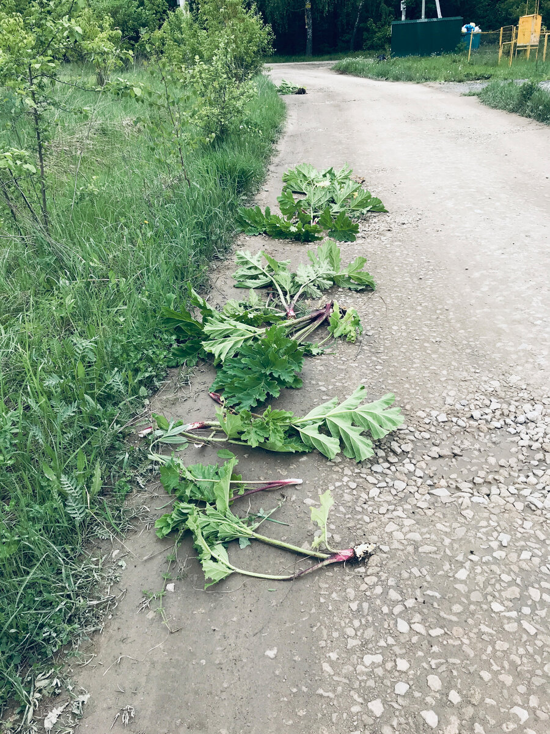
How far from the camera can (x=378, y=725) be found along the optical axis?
66.8 inches

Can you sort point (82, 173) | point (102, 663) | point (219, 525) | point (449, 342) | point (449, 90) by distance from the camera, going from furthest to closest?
point (449, 90), point (82, 173), point (449, 342), point (219, 525), point (102, 663)

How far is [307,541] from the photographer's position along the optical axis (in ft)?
7.64

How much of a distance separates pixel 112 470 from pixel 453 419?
1872 mm

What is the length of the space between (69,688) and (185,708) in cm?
44

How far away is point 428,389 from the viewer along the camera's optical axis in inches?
124

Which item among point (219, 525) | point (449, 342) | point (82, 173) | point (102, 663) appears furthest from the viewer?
point (82, 173)

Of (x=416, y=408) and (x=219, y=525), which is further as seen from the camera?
(x=416, y=408)

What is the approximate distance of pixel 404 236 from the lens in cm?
532

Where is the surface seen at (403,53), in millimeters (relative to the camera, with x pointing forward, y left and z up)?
(25016, -6193, 15077)

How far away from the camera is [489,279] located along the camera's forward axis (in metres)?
4.26

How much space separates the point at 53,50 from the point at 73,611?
420 centimetres

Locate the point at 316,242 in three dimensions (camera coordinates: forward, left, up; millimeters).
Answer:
(5422, -430, 1298)

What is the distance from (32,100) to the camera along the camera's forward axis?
389cm

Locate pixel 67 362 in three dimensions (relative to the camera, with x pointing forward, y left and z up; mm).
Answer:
(3188, 1273, 28)

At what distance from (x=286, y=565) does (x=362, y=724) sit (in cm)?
66

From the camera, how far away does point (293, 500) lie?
2.54m

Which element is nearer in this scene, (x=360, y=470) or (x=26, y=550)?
(x=26, y=550)

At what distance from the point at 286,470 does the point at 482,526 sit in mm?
965

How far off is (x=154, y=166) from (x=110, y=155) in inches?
39.7

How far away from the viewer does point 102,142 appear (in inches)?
285

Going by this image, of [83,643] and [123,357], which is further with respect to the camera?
[123,357]

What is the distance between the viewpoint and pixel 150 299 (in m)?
3.98
